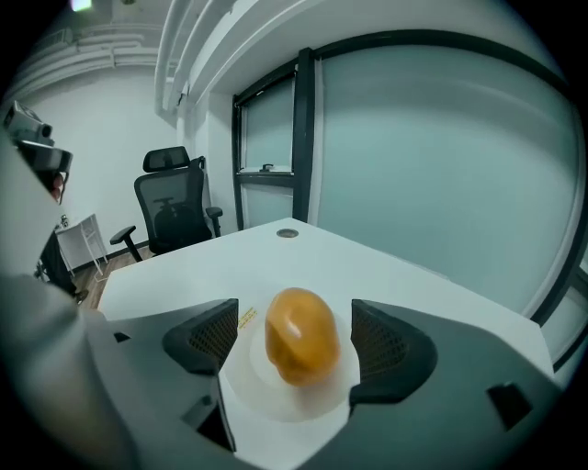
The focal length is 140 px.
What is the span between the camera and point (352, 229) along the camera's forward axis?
81.8cm

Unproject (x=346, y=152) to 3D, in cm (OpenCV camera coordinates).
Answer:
(30.0, -45.4, 69.5)

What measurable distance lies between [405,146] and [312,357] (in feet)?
2.710

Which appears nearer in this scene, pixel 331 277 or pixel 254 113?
pixel 331 277

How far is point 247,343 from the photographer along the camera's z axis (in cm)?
14.4

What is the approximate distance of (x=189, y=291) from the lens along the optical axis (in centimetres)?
20.7

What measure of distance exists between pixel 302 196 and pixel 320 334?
0.852 m

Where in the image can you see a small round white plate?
(277,403)

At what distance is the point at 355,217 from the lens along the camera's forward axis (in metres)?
0.783

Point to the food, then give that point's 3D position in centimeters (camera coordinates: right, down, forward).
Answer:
[302, 335], at (0.7, 8.6, 10.1)

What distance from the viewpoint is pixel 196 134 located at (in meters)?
1.357

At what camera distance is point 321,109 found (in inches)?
26.86

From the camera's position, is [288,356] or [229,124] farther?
[229,124]

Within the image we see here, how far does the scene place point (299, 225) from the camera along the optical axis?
0.502 m

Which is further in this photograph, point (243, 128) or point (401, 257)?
point (243, 128)

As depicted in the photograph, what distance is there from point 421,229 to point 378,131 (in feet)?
1.759

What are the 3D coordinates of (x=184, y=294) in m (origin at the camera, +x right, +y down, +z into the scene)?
(-0.196, 0.110, 0.199)

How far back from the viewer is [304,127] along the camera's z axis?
0.710m

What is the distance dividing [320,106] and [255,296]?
40.55 inches
